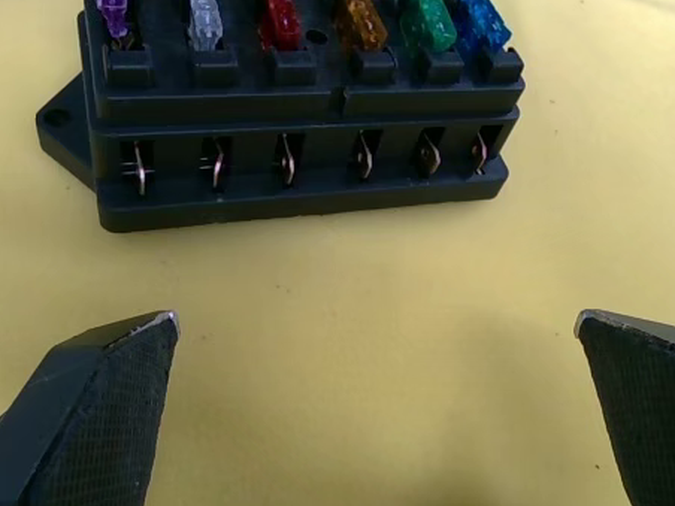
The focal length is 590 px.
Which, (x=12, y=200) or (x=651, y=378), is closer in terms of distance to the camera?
(x=651, y=378)

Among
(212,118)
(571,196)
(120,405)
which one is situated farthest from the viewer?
(571,196)

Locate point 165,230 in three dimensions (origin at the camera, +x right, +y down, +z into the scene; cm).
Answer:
(-3.7, -0.5, 12.6)

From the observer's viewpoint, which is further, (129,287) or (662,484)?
(129,287)

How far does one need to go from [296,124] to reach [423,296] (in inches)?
1.81

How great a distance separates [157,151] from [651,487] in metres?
0.101

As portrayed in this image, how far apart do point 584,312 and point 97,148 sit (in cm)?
9.3

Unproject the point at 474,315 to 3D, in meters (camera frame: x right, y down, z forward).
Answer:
(0.030, 0.014, 0.130)

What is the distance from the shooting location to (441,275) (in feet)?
0.446

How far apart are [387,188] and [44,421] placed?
0.093 metres

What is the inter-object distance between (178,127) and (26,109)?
4.6cm

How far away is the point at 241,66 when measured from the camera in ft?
0.385

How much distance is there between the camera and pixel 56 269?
11.5 cm

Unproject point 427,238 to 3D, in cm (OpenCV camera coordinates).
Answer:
(2.1, -0.4, 14.1)

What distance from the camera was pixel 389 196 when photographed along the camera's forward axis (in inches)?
5.48

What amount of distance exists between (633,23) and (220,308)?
184 millimetres

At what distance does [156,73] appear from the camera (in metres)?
0.110

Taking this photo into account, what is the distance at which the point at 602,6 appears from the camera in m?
0.213

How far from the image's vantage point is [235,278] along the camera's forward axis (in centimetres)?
12.3

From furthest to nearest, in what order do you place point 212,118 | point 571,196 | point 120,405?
point 571,196, point 212,118, point 120,405

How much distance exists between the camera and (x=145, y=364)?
0.083 m

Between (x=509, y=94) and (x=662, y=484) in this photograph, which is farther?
(x=509, y=94)

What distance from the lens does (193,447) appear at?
0.100 m
